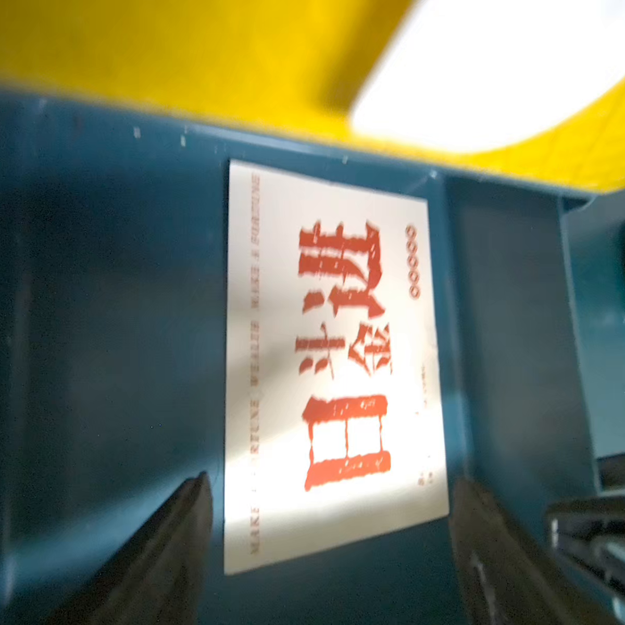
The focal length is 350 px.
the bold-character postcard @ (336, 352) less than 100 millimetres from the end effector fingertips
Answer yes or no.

yes

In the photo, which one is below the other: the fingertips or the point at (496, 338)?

the fingertips

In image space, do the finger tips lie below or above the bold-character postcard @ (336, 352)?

below

